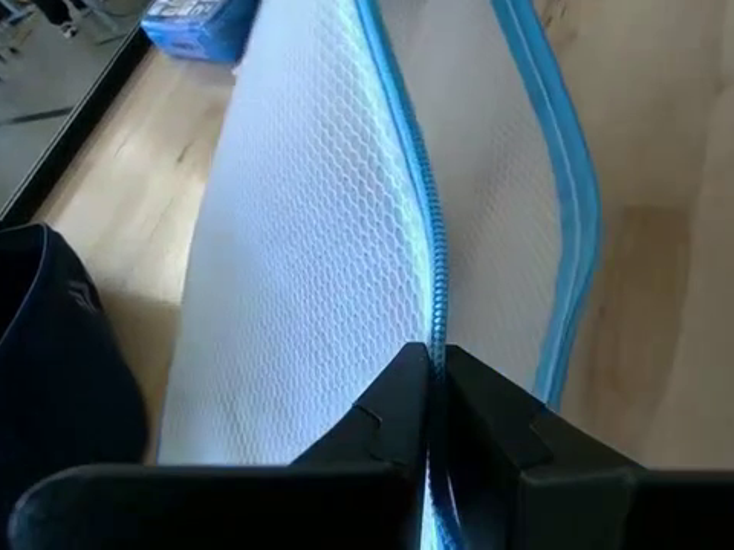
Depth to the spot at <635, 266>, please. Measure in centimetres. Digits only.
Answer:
19.6
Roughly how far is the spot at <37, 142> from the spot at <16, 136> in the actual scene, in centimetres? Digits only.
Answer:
39.4
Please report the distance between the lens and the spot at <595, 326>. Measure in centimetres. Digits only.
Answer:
19.3
